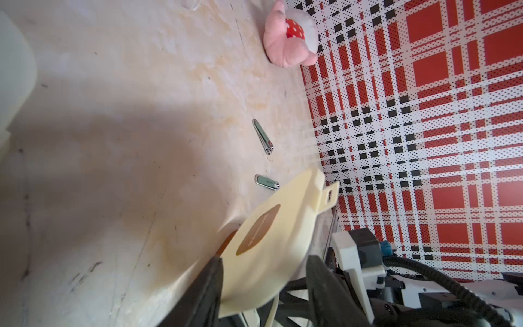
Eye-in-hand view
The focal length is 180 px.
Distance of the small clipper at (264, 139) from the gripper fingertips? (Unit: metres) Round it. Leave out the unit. 0.21
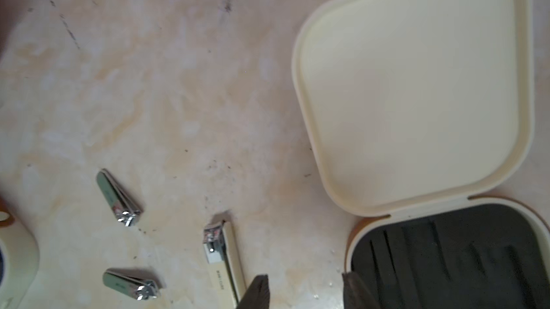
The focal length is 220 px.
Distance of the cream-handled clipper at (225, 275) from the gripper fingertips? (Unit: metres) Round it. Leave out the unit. 0.09
